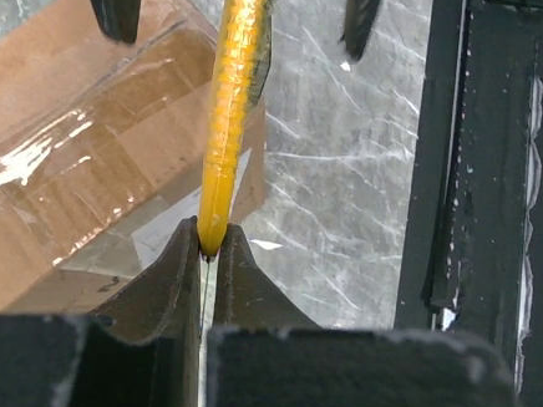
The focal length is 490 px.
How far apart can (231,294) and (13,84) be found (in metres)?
0.165

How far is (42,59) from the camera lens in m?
0.202

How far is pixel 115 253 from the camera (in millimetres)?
232

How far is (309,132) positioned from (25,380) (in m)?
0.415

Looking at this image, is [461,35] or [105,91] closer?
[105,91]

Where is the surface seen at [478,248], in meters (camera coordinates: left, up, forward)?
(-0.176, -0.038, 0.431)

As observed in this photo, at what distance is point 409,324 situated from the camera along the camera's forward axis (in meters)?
0.422

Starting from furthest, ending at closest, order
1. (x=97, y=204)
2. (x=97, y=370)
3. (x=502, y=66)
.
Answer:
(x=502, y=66) → (x=97, y=204) → (x=97, y=370)

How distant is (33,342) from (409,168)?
430 mm

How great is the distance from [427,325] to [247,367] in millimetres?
423

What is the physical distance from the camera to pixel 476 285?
42.6 centimetres

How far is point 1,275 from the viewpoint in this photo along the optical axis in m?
0.187

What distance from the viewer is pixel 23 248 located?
0.621 ft

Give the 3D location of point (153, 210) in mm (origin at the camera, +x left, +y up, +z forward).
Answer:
(53, -3, 215)

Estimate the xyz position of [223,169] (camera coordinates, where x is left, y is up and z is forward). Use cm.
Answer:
(1.2, 0.9, 12.4)

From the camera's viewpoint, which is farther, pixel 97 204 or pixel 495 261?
pixel 495 261

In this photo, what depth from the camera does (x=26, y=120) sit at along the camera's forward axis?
0.645 ft

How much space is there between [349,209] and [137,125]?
0.865ft

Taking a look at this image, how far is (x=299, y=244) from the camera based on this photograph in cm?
42.1

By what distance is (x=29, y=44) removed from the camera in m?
0.204

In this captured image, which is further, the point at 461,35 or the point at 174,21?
the point at 461,35

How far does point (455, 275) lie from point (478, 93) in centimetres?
16.6

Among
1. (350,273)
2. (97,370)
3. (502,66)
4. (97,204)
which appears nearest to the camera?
(97,370)
